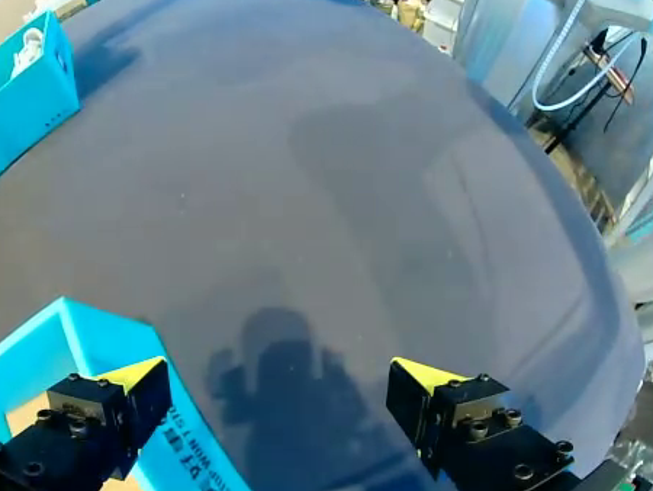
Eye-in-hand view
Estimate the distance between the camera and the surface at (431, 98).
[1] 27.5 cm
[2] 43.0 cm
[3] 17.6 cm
[2]
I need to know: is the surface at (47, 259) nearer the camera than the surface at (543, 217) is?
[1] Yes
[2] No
[1]
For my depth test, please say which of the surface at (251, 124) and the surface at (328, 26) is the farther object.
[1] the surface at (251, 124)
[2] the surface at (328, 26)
[2]
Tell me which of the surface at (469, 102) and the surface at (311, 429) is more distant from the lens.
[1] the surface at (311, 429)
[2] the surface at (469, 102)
[2]
